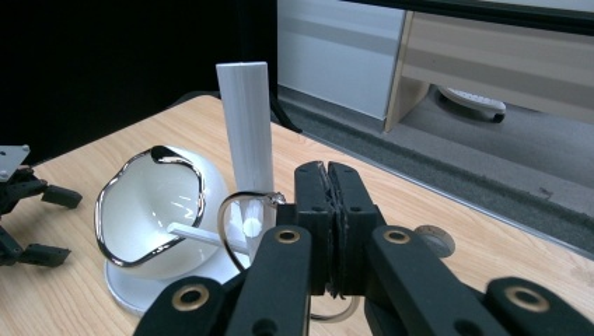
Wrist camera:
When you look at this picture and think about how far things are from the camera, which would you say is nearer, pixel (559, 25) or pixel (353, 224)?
pixel (353, 224)
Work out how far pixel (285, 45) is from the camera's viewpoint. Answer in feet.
6
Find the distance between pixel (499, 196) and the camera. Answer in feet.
4
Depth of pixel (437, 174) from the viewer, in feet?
5
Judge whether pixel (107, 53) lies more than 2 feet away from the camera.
Yes.
